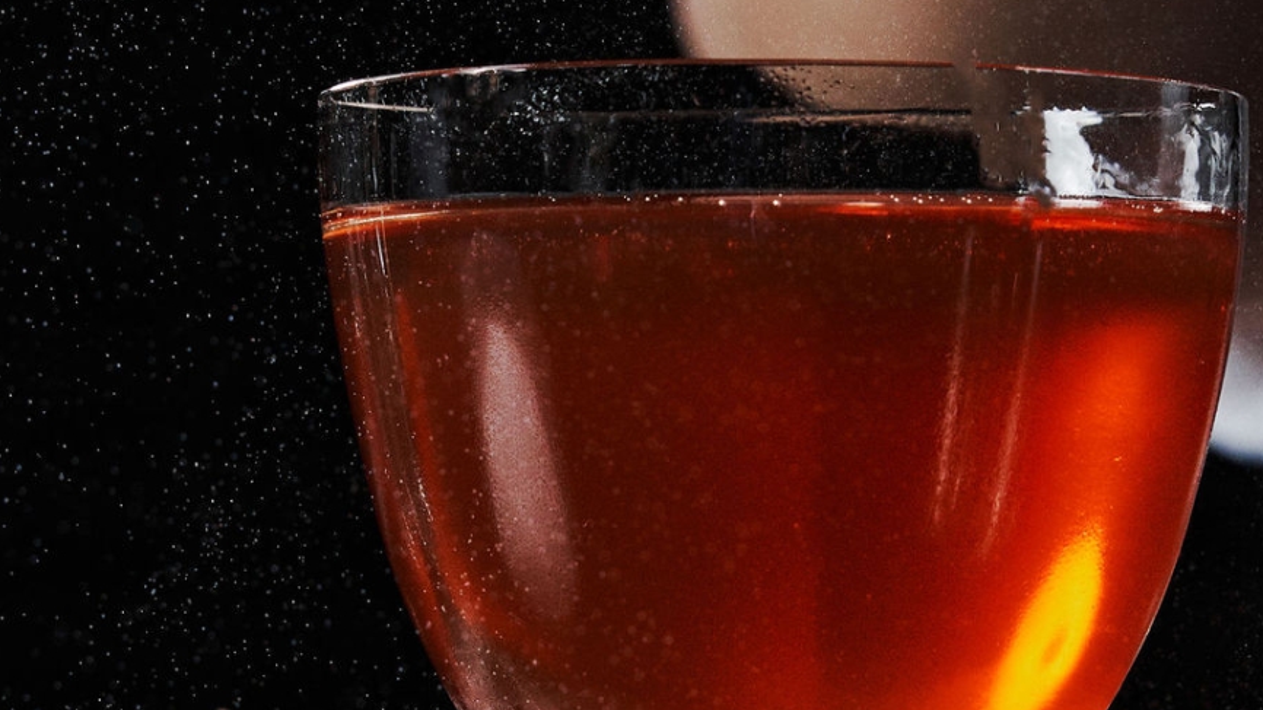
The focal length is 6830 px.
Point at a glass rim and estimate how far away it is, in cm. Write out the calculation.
Location: (779, 130)
Endpoints: (317, 123), (1243, 137)
Apparent span = √((1243 - 317)² + (137 - 123)²) = 926 px
True span ≈ 7.2 cm
Distance = focal length · true span / apparent span = 6830 · 7.2 / 926 = 53.1 cm
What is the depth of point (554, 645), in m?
0.544
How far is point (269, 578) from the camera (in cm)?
65.9
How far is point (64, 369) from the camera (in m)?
0.664
